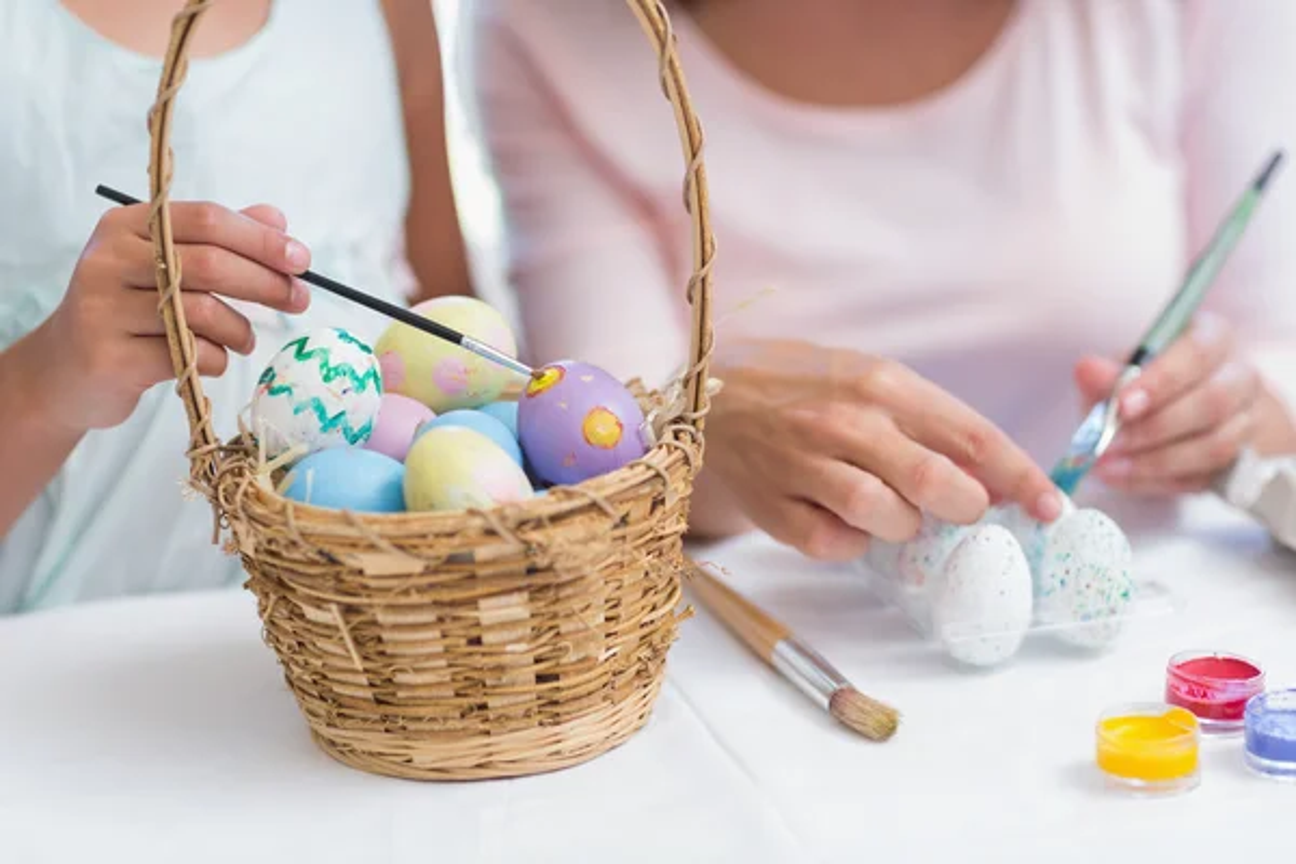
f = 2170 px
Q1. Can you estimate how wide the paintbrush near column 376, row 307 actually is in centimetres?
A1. 0.5

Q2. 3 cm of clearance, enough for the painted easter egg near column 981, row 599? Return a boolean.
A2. False

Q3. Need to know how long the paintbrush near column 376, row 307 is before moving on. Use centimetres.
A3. 18.1

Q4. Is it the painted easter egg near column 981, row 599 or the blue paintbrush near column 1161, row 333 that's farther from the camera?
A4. blue paintbrush

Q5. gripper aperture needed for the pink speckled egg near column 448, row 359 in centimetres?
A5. 4.5

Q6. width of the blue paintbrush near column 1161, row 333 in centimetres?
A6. 1.0

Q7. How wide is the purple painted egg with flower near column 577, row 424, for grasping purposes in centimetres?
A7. 4.6

